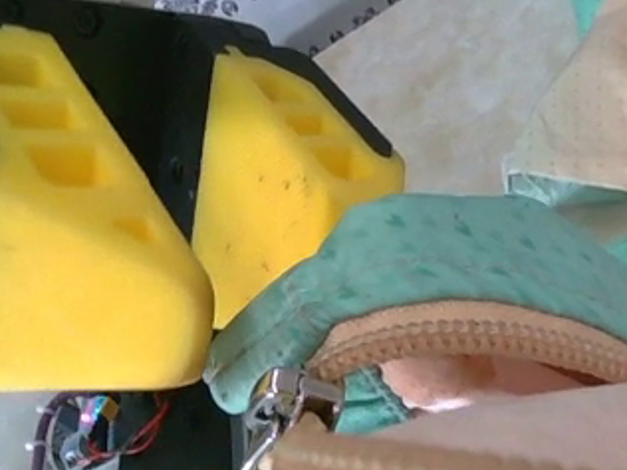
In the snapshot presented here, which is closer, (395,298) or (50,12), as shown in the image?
(395,298)

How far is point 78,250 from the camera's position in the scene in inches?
3.75

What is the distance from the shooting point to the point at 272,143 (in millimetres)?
138

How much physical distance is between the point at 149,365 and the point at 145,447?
0.343 meters

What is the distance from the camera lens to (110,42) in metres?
0.157

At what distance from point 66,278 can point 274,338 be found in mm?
27

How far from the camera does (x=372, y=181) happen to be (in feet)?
0.445

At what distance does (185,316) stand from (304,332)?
1.5cm

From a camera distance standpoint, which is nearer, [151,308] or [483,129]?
[151,308]

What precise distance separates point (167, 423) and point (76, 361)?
1.109 feet

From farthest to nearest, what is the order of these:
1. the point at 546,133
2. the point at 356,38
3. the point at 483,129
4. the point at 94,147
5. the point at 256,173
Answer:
1. the point at 356,38
2. the point at 483,129
3. the point at 546,133
4. the point at 256,173
5. the point at 94,147

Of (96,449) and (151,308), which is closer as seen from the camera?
(151,308)

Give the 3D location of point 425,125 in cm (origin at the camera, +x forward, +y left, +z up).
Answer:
(47.3, -6.7, 6.5)

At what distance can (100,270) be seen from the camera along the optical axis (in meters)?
0.096

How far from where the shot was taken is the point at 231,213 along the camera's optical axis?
0.149 m

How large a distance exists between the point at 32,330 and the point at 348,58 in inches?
19.85

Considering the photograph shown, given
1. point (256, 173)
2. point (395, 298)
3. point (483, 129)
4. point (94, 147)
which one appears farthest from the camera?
point (483, 129)

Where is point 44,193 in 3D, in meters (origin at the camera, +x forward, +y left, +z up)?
(0.097, 0.034, 0.005)

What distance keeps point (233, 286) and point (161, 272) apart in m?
0.053

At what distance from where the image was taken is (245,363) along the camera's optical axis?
101 mm

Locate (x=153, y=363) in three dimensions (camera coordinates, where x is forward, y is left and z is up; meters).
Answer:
(0.099, 0.020, -0.016)

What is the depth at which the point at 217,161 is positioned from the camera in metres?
0.153

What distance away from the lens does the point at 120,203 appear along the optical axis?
10.2 centimetres
